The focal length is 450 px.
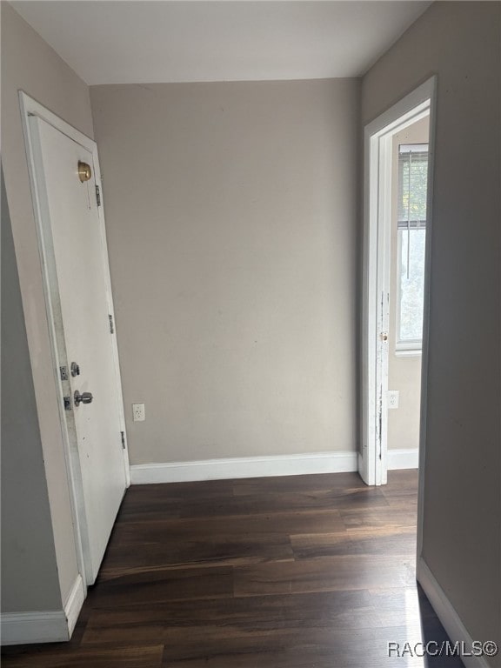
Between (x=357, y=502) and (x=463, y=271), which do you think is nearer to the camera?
(x=463, y=271)

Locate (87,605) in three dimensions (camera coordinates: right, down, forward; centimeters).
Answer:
(-70, 116, 191)

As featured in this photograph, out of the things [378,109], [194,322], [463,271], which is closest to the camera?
[463,271]

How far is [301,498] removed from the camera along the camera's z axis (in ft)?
8.64

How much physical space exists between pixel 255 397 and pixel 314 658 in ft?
4.62

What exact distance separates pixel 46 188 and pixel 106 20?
65 cm

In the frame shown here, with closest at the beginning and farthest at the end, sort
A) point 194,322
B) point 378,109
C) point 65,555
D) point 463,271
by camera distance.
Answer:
point 463,271 → point 65,555 → point 378,109 → point 194,322

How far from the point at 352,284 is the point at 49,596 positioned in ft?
7.03

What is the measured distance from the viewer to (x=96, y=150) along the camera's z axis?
2.43m

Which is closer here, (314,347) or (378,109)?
(378,109)

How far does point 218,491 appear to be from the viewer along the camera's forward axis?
2734mm

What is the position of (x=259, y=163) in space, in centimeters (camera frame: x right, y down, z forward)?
(5, -96, 251)

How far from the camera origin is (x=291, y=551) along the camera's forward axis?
7.18ft

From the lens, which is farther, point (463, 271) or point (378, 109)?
point (378, 109)

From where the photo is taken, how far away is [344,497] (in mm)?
2635

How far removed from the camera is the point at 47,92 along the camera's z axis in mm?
1788

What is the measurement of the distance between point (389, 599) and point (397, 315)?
1.58m

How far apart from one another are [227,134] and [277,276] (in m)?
0.84

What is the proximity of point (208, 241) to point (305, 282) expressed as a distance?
0.62 m

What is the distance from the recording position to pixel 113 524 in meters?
2.43

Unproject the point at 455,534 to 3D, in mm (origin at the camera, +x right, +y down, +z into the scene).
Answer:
(741, 726, 1613)

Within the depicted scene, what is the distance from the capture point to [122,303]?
8.61 feet

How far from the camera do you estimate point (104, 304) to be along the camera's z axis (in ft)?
8.15
